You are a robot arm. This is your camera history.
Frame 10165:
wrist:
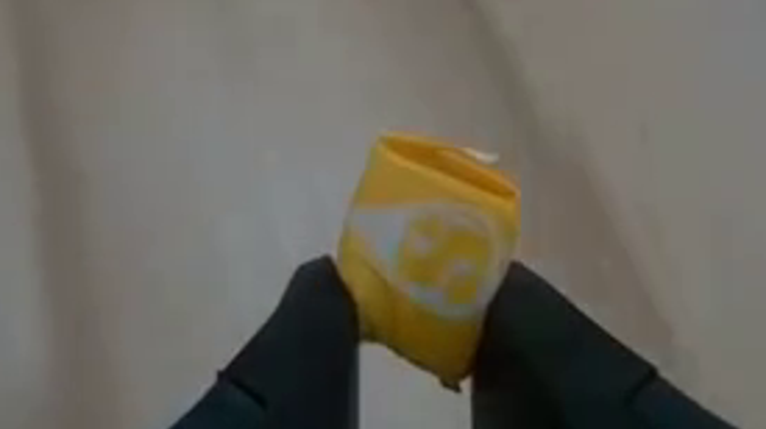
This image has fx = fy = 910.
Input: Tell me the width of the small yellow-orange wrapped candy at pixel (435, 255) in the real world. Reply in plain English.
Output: Around 0.019 metres, I'd say.
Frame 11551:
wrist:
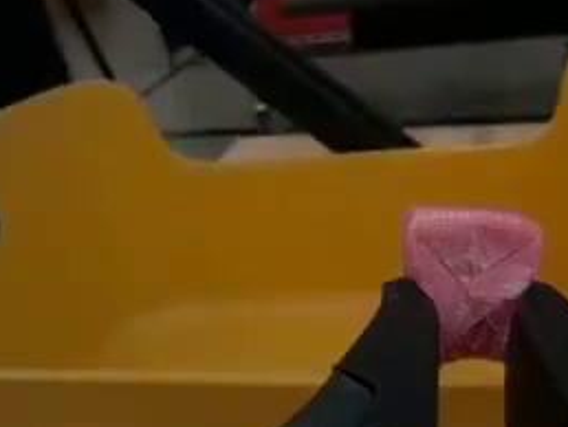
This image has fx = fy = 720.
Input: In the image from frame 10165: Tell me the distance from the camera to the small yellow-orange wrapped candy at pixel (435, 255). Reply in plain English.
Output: About 0.097 metres from the camera.
